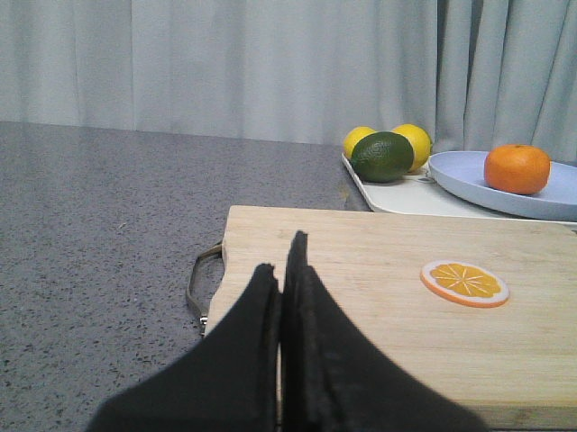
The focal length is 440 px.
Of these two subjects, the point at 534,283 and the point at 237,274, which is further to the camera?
the point at 534,283

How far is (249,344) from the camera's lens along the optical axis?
78 millimetres

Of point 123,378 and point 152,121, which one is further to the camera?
point 152,121

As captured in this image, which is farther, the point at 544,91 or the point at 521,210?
the point at 544,91

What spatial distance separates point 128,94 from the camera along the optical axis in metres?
0.725

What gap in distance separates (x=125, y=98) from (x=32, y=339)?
55.5 centimetres

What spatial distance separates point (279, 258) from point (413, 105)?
53.2 centimetres

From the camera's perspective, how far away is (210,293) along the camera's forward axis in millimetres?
300

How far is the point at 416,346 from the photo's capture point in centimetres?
24.2

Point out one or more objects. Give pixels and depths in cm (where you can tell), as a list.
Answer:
- tray (406, 194): 54.1 cm
- wooden cutting board (379, 298): 28.5 cm
- plate (469, 176)

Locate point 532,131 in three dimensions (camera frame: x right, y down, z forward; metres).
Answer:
(0.436, -0.115, 0.799)

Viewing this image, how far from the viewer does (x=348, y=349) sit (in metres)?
0.078

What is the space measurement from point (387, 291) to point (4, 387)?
0.218 m

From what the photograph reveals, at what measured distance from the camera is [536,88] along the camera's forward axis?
769mm

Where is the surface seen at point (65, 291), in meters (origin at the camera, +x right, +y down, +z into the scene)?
(-0.145, 0.062, 0.289)

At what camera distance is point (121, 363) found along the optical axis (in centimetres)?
23.1

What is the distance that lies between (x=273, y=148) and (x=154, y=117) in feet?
0.684

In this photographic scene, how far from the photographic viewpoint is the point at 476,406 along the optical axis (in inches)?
8.18
